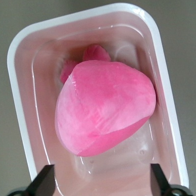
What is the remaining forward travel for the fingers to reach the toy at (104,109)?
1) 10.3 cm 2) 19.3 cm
1
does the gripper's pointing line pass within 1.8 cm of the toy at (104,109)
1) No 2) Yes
1
